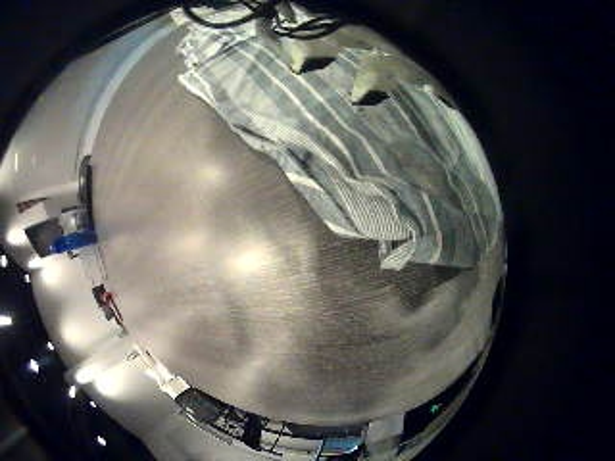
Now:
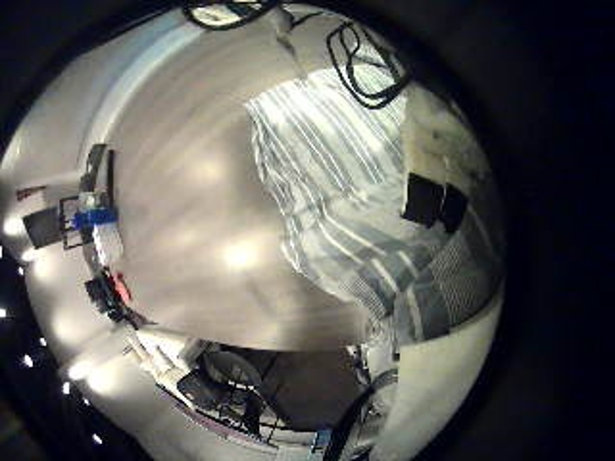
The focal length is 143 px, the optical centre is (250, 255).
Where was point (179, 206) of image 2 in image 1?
[124, 240]
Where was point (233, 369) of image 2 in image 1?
hidden
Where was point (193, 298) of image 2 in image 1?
[160, 344]
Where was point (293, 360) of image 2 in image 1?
hidden
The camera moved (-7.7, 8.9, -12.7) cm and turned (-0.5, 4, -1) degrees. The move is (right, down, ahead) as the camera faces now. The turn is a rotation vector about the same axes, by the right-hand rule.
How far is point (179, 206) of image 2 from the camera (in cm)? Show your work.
In image 1: (124, 240)
Lens distortion: too large to triangulate
Estimated depth ≈ 32.7 cm
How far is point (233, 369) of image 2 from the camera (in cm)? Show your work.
In image 1: hidden, so can't triangulate
Estimated depth ≈ 103.1 cm
